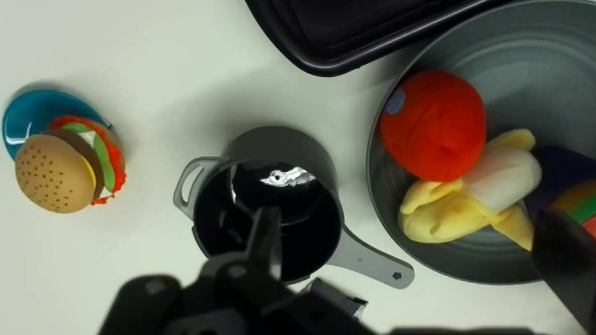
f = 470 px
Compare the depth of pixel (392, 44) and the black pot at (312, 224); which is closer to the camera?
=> Going with pixel (392, 44).
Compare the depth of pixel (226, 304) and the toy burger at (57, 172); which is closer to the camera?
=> Going with pixel (226, 304).
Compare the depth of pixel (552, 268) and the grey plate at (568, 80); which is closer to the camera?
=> Going with pixel (552, 268).
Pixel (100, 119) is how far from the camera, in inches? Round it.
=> About 16 in from the camera.
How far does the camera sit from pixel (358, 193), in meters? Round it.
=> Depth: 0.43 m.
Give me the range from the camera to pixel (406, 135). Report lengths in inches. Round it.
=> 13 in from the camera.
